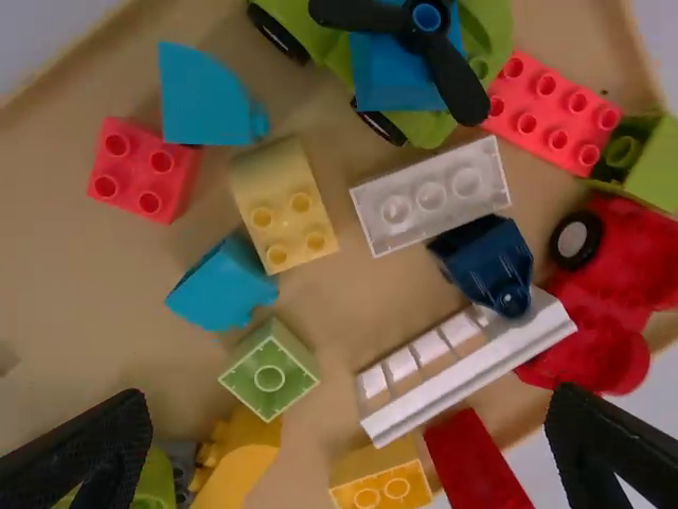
If a scanner read this picture from top to bottom, which of the pale yellow block near (283, 202) or the light green block near (270, 370) would get scanned first? Answer: The pale yellow block
Treating the picture as a map oriented with south at the top, which is further south: the pale yellow block near (283, 202) or the light green block near (270, 370)? Answer: The pale yellow block
